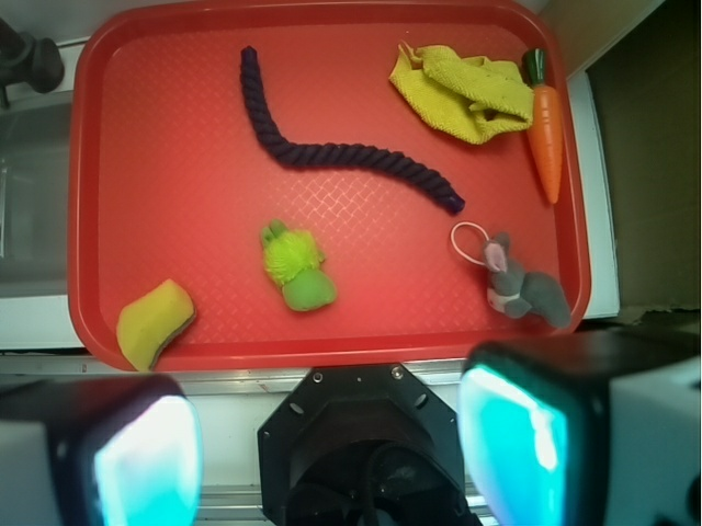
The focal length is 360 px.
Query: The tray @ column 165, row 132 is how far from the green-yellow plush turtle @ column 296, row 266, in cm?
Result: 16.4 centimeters
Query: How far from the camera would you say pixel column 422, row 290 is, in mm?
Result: 295 millimeters
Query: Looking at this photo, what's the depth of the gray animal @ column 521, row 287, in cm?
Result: 26.6 centimeters
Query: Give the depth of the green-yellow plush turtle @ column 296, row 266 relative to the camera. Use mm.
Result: 265 millimeters
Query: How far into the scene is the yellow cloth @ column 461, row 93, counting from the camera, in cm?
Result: 28.4 centimeters
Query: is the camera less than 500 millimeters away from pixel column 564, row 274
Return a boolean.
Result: true
